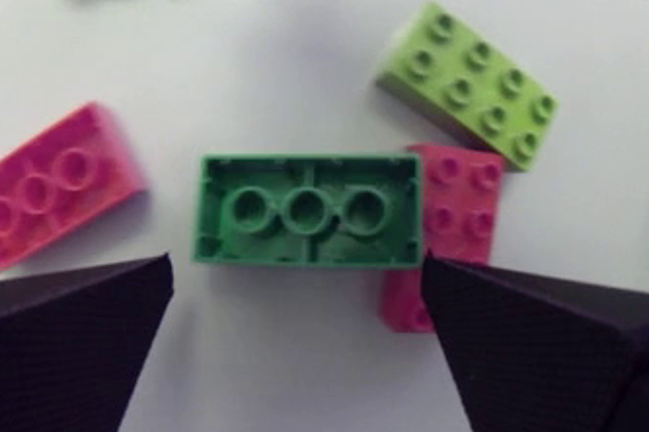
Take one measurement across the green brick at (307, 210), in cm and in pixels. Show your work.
True span ≈ 3.0 cm
Edge pixels: (307, 156), (307, 265)
Span in pixels = 265 − 156 = 109 px
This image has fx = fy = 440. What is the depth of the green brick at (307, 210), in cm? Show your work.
Distance from the camera = focal length × true span ÷ span in pixels = 440 × 3.0 ÷ 109 = 12.1 cm
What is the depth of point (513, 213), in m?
0.16
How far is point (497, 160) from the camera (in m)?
0.14
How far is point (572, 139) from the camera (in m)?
0.16
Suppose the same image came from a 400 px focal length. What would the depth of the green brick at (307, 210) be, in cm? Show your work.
Distance from the camera = focal length × true span ÷ span in pixels = 400 × 3.0 ÷ 109 = 11.0 cm
